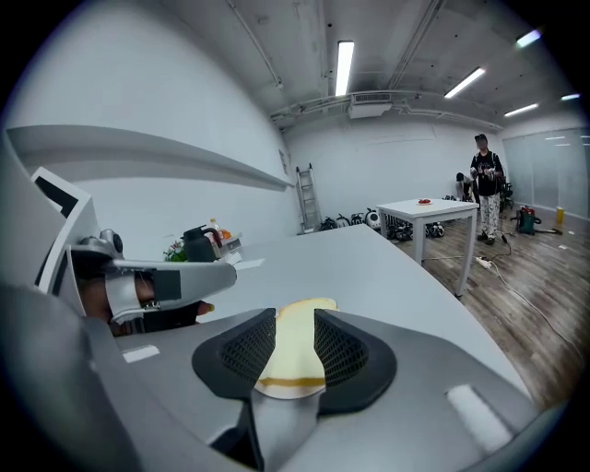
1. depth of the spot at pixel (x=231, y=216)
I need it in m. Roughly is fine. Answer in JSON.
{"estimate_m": 1.13}
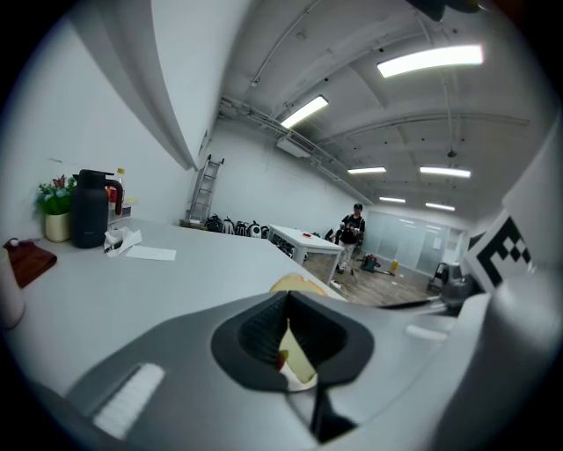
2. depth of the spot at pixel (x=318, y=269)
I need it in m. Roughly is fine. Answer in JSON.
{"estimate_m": 2.59}
